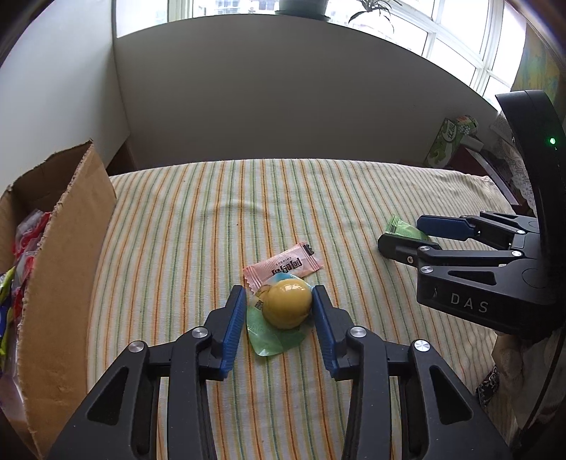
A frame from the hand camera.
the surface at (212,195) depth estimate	167 millimeters.
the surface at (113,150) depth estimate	407 millimeters.
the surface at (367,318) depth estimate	120 millimeters.
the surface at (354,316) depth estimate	121 millimeters.
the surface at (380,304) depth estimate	126 millimeters.
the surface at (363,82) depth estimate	480 millimeters.
